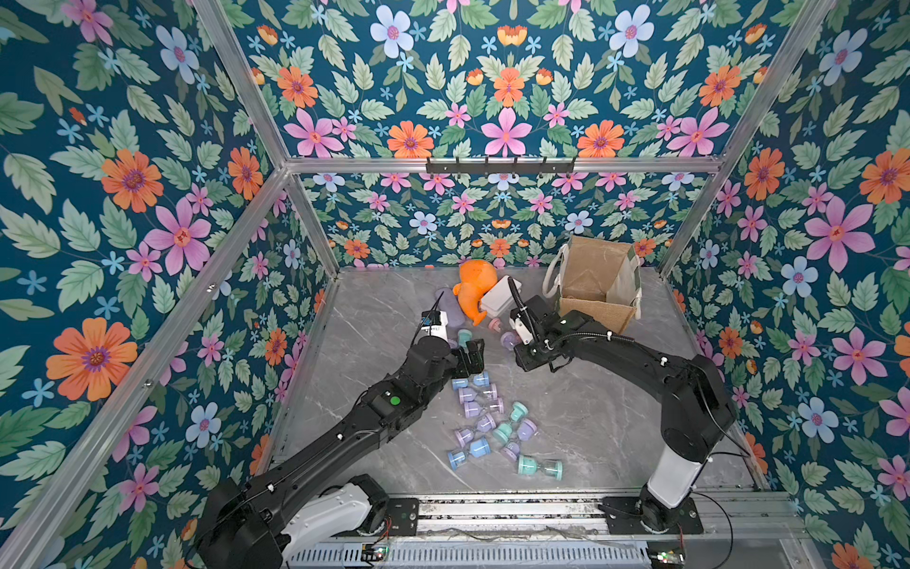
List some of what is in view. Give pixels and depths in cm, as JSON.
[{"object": "purple hourglass", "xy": [464, 435], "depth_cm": 83.2}, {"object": "teal hourglass", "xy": [519, 410], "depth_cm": 88.3}, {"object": "blue hourglass", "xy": [450, 454], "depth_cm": 80.9}, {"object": "orange plush toy", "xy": [477, 277], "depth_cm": 110.3}]
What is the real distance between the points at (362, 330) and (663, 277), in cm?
106.4
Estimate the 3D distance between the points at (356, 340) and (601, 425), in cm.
73.1
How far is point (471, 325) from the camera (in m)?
1.070
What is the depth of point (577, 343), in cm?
60.7
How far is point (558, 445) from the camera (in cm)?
85.5
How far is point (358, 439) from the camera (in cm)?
49.6
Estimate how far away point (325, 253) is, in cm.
118.2
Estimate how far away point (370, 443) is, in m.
0.512
